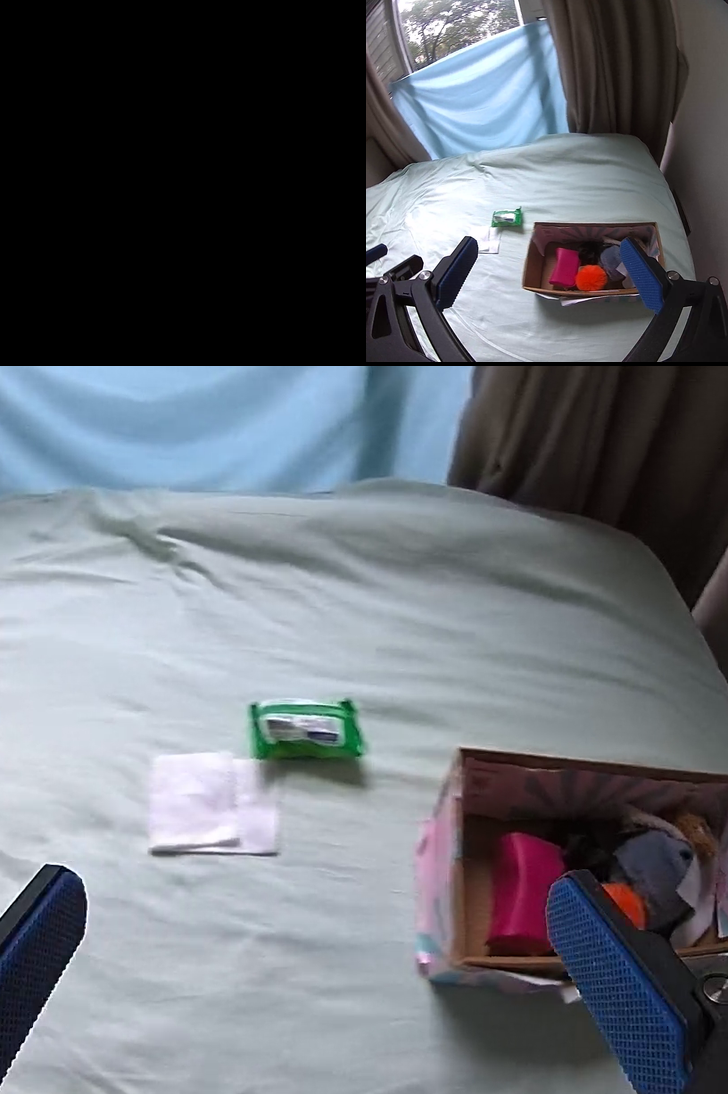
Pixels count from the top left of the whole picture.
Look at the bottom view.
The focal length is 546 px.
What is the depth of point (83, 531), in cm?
71.5
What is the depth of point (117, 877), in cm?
44.4
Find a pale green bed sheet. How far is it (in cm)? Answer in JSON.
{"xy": [52, 635], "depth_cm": 60.7}
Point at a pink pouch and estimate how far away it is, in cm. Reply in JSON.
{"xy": [524, 893], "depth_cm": 40.3}
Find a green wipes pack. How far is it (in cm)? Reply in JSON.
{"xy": [308, 730], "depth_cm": 50.6}
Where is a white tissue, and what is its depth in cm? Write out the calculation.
Pixel: (212, 804)
Edges: (149, 802), (276, 804)
Span in pixels = √((276 - 149)² + (804 - 802)²) = 127 px
Physical span ≈ 11.9 cm
Depth = focal length × physical span / span in pixels = 546 × 11.9 / 127 = 51.2 cm
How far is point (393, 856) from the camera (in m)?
0.474
